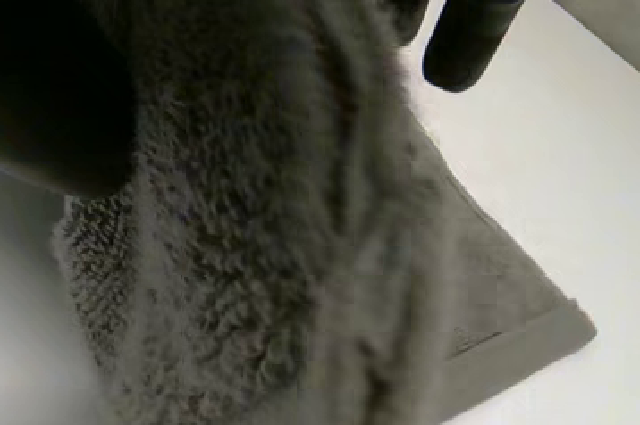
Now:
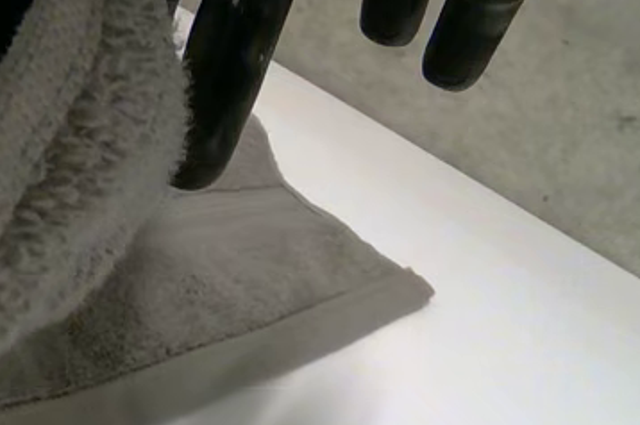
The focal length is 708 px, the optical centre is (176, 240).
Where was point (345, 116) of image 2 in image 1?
out of view
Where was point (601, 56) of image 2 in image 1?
out of view
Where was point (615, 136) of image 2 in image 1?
out of view
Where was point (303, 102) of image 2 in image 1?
[634, 105]
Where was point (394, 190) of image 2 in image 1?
out of view
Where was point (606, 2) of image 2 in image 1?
out of view
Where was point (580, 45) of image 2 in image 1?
out of view
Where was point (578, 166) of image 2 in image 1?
out of view
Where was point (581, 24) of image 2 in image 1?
out of view
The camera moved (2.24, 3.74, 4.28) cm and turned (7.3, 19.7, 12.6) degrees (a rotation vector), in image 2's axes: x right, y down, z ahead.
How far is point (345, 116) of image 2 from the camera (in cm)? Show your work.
Same point in image 1: out of view, so can't triangulate
Depth by eye ~ 66.1 cm
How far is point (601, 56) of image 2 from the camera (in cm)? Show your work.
Same point in image 1: out of view, so can't triangulate
Depth by eye ~ 58.4 cm
